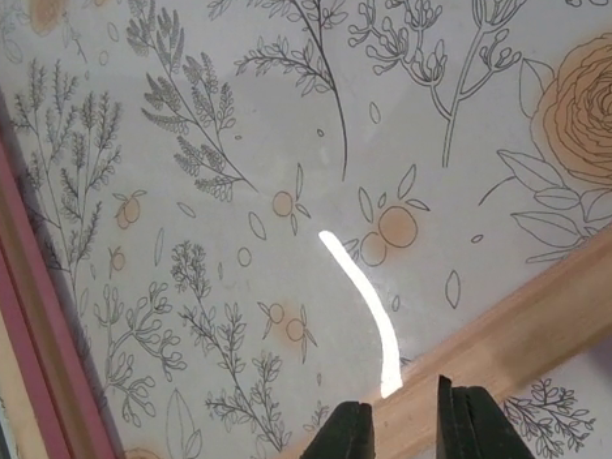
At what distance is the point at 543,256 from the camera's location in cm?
13.2

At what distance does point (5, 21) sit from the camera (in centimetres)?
29.8

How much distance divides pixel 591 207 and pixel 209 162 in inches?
5.11

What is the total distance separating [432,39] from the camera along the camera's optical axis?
15.6cm

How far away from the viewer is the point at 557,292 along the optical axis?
11.8 centimetres

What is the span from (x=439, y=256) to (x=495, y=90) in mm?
47

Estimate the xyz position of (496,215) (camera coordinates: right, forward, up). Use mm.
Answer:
(50, 140, 4)

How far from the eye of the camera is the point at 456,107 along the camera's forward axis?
5.91 inches

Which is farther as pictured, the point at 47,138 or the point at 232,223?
the point at 47,138

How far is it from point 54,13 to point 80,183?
0.084 meters

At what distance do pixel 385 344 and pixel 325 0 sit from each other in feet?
0.360

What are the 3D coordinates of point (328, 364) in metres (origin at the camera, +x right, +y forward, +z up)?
(0.007, 0.167, -0.040)

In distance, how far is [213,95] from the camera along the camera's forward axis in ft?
0.678

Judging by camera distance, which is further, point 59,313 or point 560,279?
point 59,313

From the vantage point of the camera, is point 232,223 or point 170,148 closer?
point 232,223

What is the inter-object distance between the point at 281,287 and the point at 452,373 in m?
0.064

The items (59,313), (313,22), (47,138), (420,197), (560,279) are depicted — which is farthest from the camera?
(47,138)

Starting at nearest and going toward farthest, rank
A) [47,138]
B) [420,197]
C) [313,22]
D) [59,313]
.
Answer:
[420,197]
[313,22]
[59,313]
[47,138]

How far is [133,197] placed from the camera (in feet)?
0.746

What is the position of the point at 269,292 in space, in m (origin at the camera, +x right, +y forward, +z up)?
(-0.011, 0.183, -0.020)

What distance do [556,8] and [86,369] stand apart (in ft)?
0.692

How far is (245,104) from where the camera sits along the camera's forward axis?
0.647ft

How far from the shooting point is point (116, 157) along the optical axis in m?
0.236
